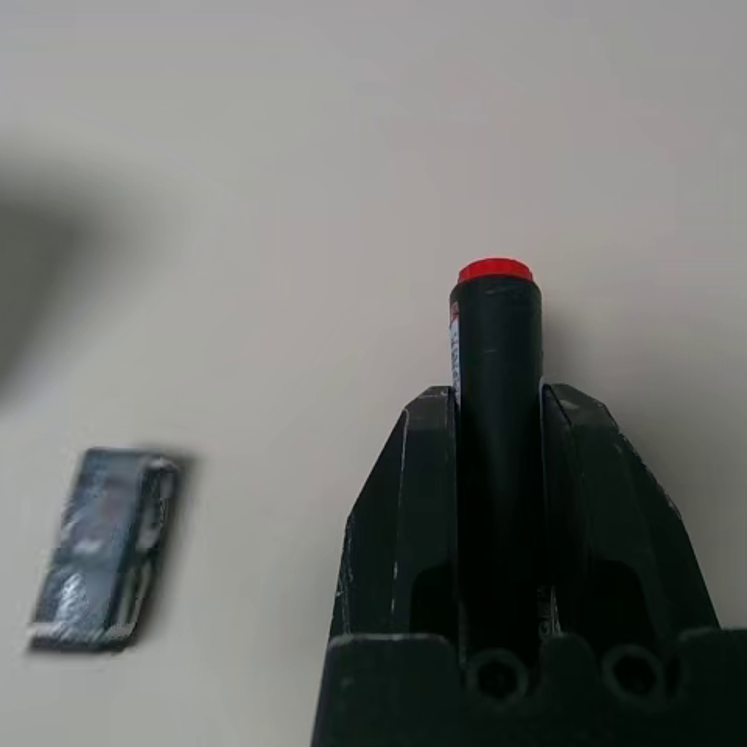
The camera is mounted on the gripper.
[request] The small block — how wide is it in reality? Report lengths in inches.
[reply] Something like 0.8 inches.
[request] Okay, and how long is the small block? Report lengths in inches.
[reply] My estimate is 1.7 inches.
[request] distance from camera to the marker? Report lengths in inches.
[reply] Depth: 4.5 inches.
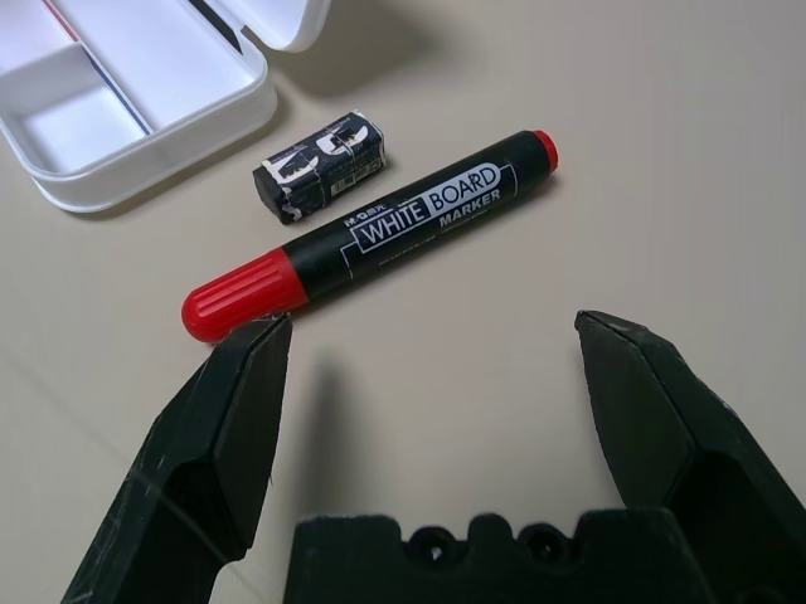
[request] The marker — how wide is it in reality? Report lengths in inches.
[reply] Something like 0.7 inches.
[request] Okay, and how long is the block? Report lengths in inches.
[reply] My estimate is 1.7 inches.
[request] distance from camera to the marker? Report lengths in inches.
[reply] Depth: 5.6 inches.
